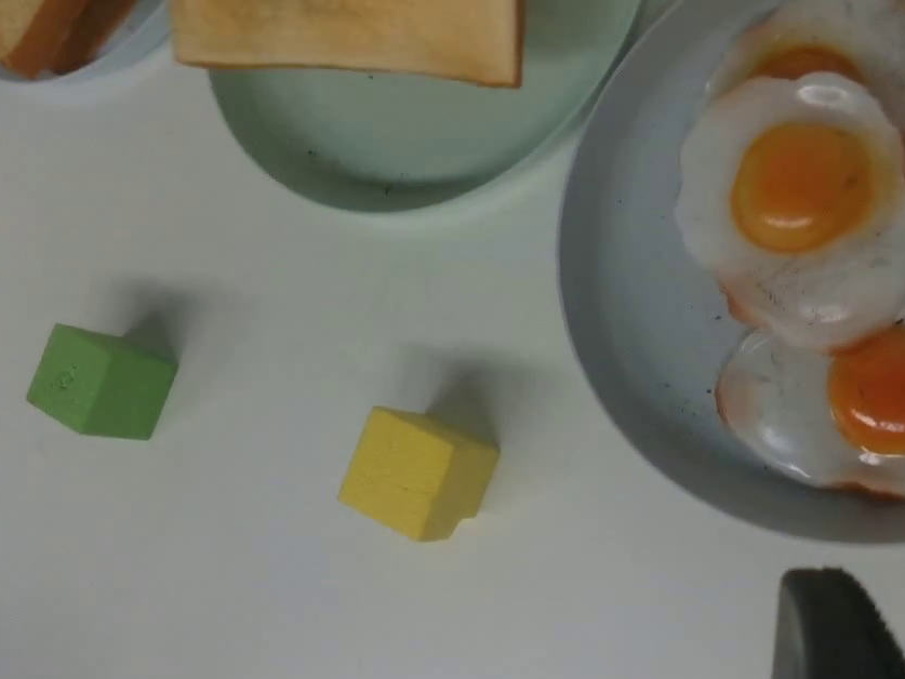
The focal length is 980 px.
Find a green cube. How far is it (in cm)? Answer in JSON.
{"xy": [101, 385], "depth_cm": 37.0}
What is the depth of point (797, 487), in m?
0.30
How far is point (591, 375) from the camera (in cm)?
31.4
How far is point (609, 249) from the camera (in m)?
0.33
